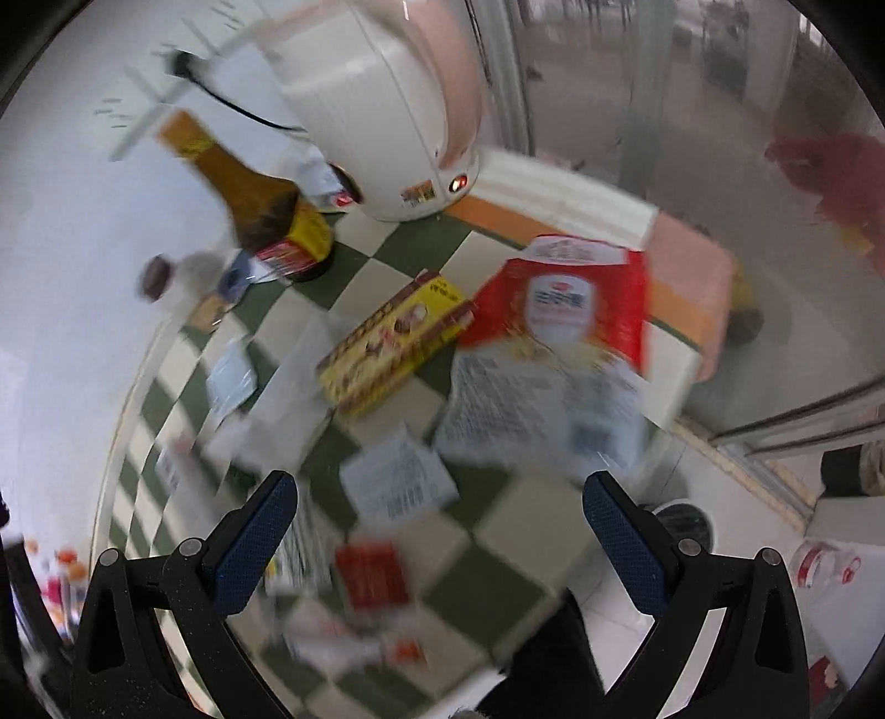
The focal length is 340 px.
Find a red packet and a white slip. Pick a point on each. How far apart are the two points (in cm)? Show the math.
Red packet: at (371, 576), depth ≈ 24.0 cm
White slip: at (399, 482), depth ≈ 25.7 cm
Offset in the image plane ≈ 8.4 cm
Depth offset = 25.7 - 24.0 = 1.7 cm
Total distance = sqrt(offset in the image plane^2 + depth offset^2) = sqrt(8.4^2 + 1.7^2) = 8.6 cm
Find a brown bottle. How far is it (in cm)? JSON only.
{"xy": [255, 199], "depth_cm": 24.2}
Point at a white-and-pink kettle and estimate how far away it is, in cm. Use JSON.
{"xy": [388, 111], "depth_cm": 19.5}
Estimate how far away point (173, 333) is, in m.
0.384
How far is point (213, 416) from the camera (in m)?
0.337
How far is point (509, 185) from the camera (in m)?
0.308
